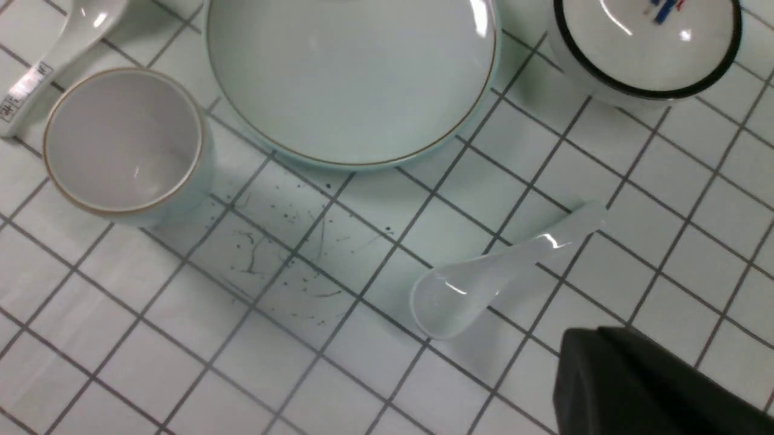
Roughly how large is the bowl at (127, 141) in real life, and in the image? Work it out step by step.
Actual size ≈ 7.6 cm
Edges: (127, 68), (127, 224)
Apparent size = 224 - 68 = 156 px
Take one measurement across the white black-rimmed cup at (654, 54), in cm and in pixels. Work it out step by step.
Actual size ≈ 11.0 cm
Edges: (554, 54), (736, 54)
Apparent size = 736 - 554 = 182 px
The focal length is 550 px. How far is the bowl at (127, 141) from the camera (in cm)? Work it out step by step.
Distance = focal length * actual size / apparent size = 550 * 7.6 / 156 = 26.8 cm
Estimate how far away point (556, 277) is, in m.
0.357
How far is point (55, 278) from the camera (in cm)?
31.2
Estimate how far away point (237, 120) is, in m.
0.323
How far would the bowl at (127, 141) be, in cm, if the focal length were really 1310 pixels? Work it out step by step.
Distance = focal length * actual size / apparent size = 1310 * 7.6 / 156 = 63.8 cm
